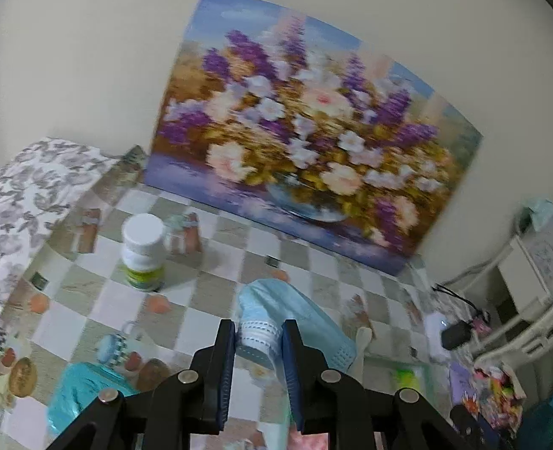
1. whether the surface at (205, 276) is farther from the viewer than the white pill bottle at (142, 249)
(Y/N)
Y.
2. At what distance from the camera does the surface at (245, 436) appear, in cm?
Approximately 23.5 centimetres.
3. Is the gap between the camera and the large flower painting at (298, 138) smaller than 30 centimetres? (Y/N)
N.
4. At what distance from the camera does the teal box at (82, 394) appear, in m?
Approximately 0.138 metres.
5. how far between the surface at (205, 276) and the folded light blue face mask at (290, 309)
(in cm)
Approximately 27.4 centimetres.
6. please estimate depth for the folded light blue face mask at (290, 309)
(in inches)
Approximately 5.4 inches.
